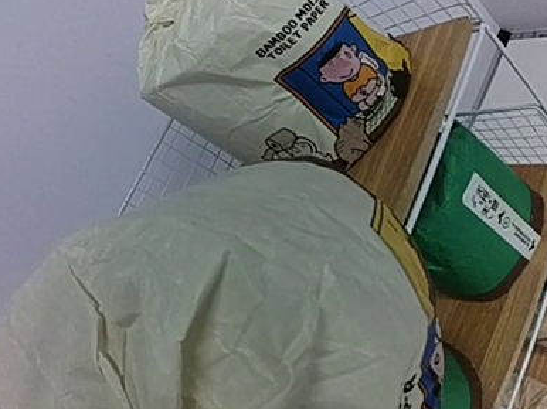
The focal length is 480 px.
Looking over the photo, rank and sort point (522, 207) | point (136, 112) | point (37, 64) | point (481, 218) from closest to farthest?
1. point (481, 218)
2. point (522, 207)
3. point (37, 64)
4. point (136, 112)

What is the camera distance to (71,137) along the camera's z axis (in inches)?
21.11

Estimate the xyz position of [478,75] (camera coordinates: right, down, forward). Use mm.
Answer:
(379, -240, 821)

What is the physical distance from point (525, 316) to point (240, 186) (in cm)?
28.5

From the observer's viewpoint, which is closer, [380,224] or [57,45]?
[380,224]

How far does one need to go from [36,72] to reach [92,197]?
164mm

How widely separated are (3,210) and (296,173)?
523 mm

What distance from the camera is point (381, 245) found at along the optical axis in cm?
9.9

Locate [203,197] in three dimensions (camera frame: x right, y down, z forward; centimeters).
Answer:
(-1.3, -0.1, 9.1)

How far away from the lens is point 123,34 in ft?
1.78

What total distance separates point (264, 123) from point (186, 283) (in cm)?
17.9

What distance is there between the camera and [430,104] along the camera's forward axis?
0.23 metres

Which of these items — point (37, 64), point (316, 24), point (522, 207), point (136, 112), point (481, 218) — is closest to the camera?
point (316, 24)

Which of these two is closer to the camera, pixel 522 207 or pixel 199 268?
pixel 199 268

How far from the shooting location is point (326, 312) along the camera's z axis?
0.08 meters

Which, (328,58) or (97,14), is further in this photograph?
(97,14)

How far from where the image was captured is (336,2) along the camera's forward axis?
0.687ft

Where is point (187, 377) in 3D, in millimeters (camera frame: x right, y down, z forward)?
(-13, 26, 70)

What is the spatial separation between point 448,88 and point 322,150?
75 millimetres

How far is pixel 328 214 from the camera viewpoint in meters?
0.09

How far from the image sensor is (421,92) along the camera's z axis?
245 mm

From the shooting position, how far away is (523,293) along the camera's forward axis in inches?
12.15

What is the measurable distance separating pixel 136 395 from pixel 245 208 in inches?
1.50
